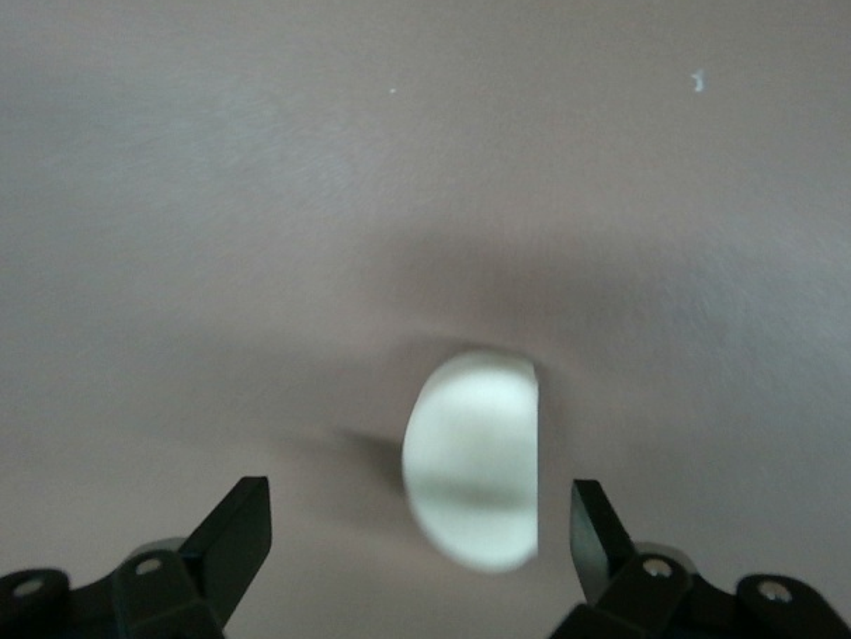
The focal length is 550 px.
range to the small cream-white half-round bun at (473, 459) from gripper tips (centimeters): 2.3
